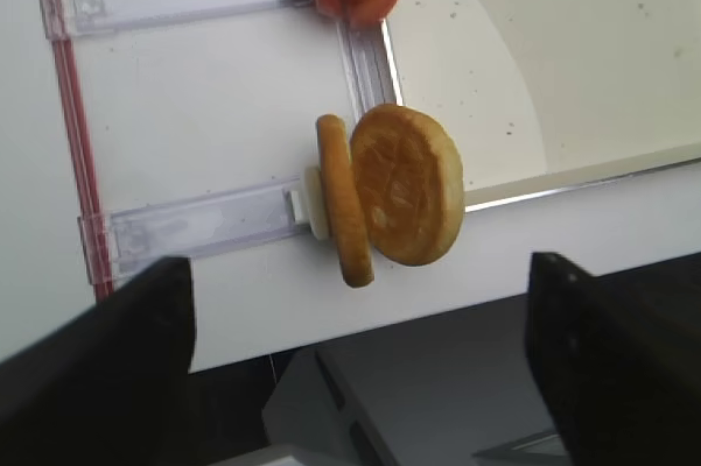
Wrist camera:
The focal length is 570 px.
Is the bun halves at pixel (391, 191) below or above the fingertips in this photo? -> above
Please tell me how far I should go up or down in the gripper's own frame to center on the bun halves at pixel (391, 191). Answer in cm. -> 5.7 down
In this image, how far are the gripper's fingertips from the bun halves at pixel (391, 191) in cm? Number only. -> 18.9
